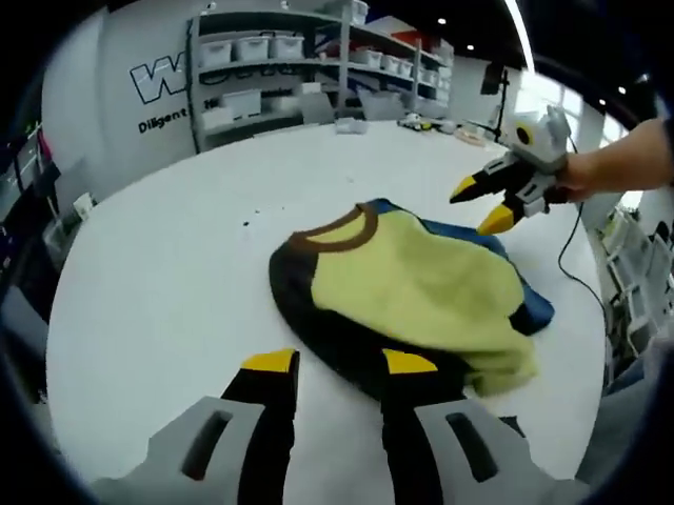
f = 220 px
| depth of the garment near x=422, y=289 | 0.220 m |
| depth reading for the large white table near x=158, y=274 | 0.228 m |
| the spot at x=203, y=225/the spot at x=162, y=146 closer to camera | the spot at x=203, y=225 |
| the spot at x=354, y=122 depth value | 0.803 m |
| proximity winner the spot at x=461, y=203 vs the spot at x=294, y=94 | the spot at x=461, y=203 |
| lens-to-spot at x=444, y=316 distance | 0.187 m |
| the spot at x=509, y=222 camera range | 0.196 m |
